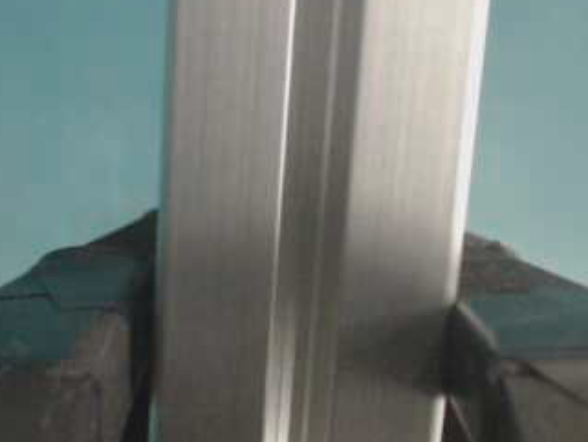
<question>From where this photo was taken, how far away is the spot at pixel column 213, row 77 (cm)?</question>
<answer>About 11.0 cm.</answer>
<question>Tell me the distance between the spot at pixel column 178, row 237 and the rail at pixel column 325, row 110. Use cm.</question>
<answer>About 1.9 cm.</answer>
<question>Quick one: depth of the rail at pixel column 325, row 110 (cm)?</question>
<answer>About 11.3 cm.</answer>
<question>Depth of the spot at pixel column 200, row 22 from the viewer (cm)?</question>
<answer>About 10.9 cm.</answer>
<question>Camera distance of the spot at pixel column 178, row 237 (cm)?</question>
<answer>About 11.3 cm.</answer>
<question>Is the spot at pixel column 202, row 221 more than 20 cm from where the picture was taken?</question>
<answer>No.</answer>
